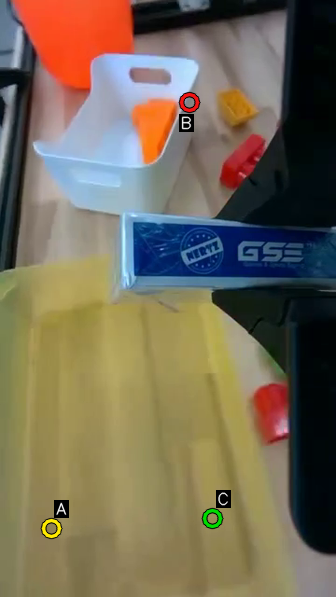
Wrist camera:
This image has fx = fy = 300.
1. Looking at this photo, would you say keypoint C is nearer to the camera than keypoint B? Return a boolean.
true
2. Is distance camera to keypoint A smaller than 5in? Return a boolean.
false
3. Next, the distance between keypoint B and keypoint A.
16.8in
